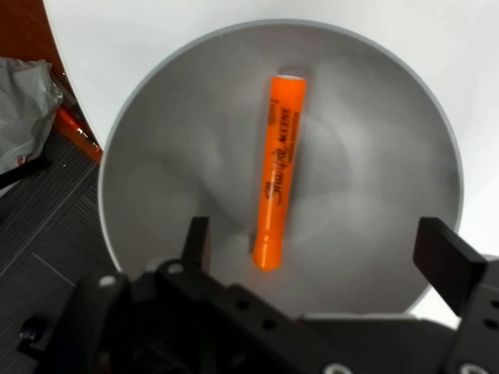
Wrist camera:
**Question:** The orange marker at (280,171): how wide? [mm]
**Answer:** about 17 millimeters

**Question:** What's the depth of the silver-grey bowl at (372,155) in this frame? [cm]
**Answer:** about 22 centimeters

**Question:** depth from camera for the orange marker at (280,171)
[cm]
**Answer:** about 21 centimeters

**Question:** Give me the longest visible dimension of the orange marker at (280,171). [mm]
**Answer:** about 117 millimeters

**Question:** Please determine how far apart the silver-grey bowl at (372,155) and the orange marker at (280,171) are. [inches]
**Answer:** about 2 inches

